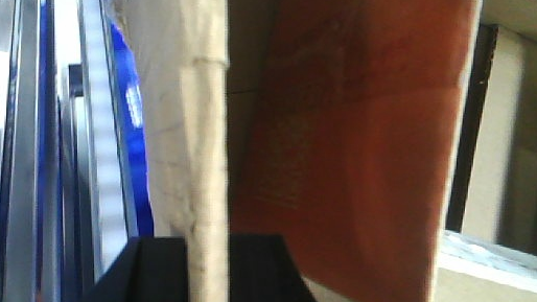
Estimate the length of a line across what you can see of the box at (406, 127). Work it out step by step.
Actual size ≈ 16.6 cm
Edges: (252, 127), (516, 127)
Apparent size = 516 - 252 = 264 px
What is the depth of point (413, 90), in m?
0.188
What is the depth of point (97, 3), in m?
0.634
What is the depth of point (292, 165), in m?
0.255
